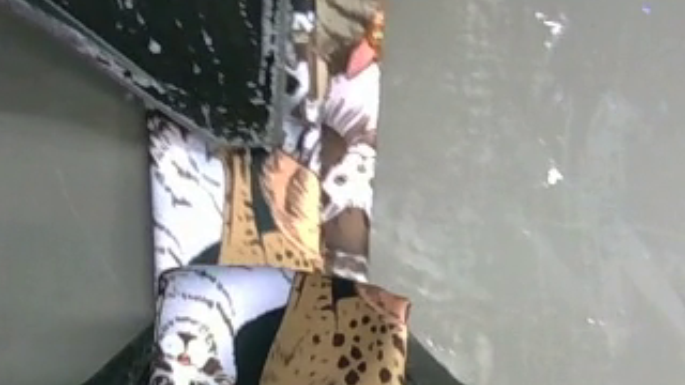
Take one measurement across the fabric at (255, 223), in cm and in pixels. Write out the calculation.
True size ≈ 3.9 cm
Edge pixels: (155, 223), (369, 225)
Apparent size = √((369 - 155)² + (225 - 223)²) = 214 px
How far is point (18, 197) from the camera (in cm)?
14.9
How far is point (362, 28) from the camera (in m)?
0.152
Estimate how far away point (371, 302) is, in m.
0.112
